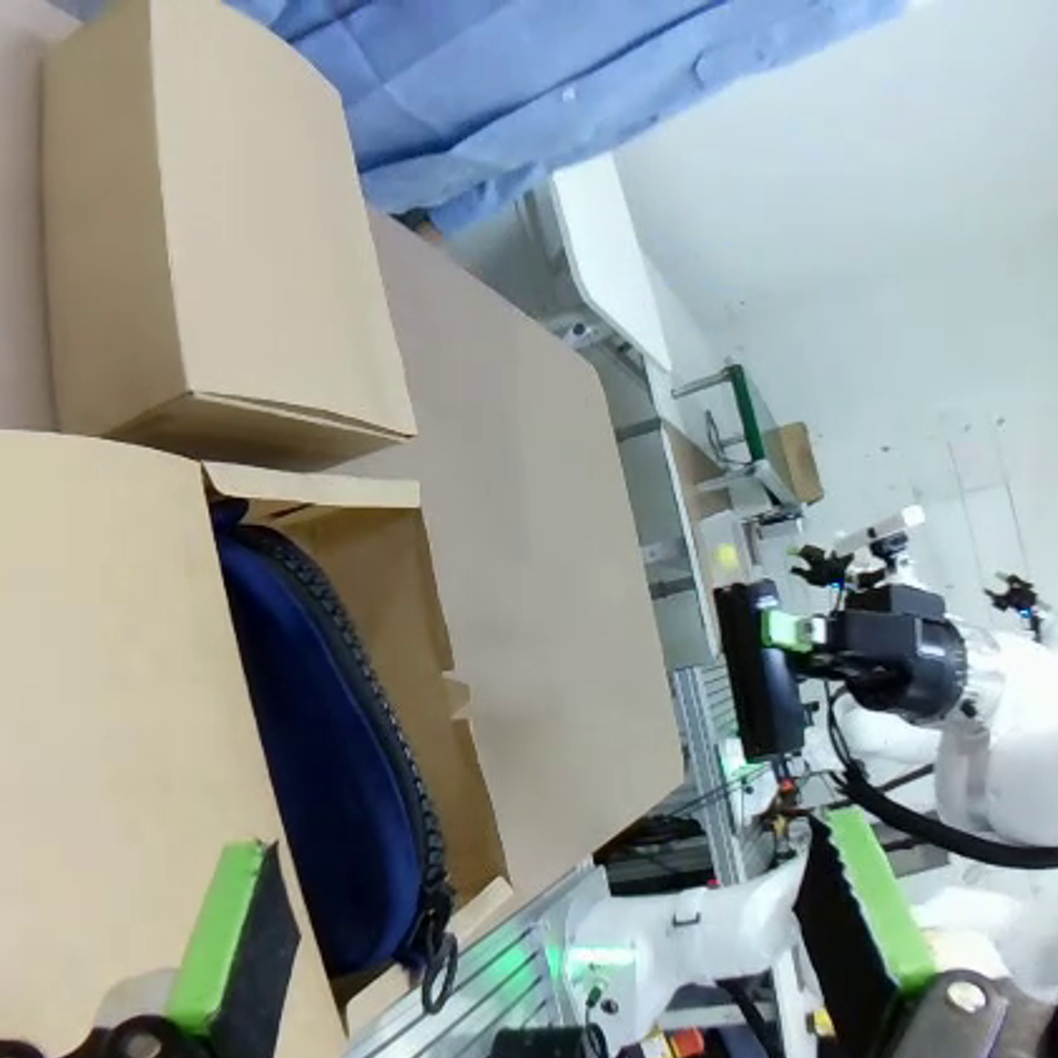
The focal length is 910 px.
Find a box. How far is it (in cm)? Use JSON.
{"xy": [3, 654], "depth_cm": 22.0}
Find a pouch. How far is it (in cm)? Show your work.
Position in the image: (330, 757)
Edge pixels: (283, 536), (398, 963)
Apparent span = √((398 − 283)² + (963 − 536)²) = 442 px
Actual span ≈ 19.5 cm
Depth = focal length × actual span / apparent span = 910 × 19.5 / 442 = 40.1 cm
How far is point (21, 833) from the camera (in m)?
0.208
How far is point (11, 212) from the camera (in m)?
0.361
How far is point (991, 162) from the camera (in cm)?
258.0
